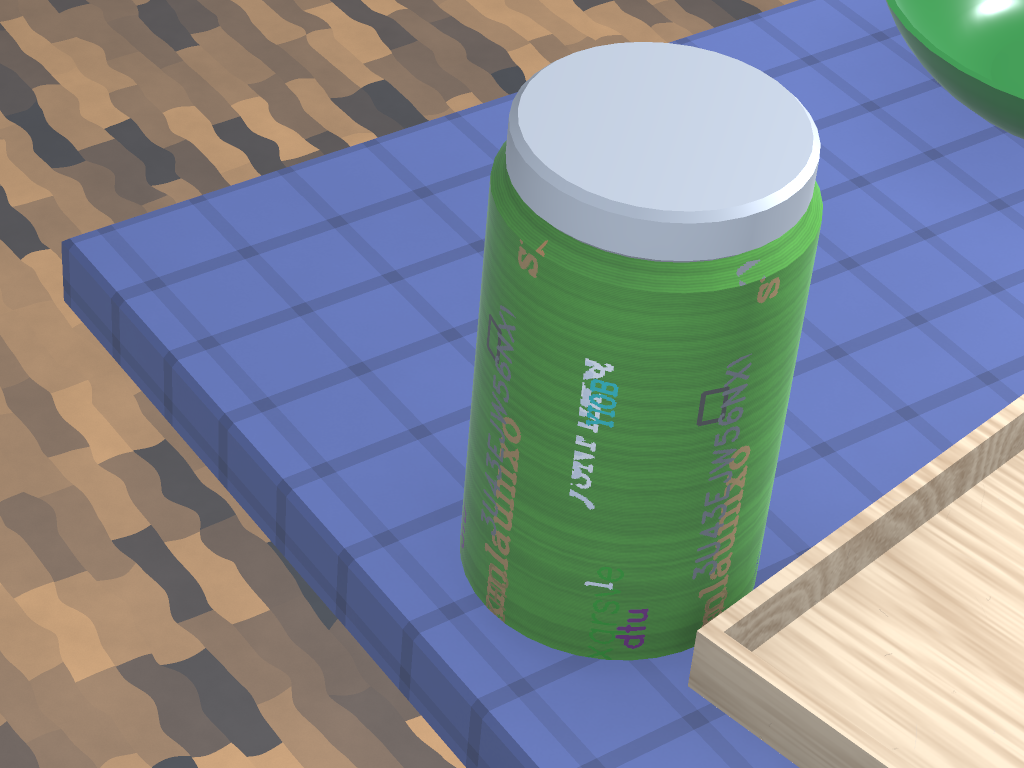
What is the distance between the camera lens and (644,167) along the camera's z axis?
62.7cm

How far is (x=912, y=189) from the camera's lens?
88.9 cm

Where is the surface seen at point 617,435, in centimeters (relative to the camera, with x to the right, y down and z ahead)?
(2.6, 1.3, 65.2)

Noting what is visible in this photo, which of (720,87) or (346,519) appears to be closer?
(720,87)

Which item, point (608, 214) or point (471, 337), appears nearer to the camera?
point (608, 214)

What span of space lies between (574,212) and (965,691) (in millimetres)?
182

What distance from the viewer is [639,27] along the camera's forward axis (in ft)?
7.51

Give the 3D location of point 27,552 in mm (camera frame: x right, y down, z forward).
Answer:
(-318, 111, 1739)

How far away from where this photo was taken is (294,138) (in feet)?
6.96

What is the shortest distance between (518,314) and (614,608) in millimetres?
90

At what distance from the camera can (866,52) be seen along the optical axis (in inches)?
37.53

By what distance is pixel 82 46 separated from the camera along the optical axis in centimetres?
220.2

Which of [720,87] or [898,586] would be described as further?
[898,586]

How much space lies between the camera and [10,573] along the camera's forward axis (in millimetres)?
1723

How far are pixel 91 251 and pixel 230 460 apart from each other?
96 millimetres

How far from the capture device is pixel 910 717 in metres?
0.69

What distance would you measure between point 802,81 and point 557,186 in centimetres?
33.3

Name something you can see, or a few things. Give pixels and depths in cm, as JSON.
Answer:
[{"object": "jar", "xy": [636, 344], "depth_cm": 63.3}]
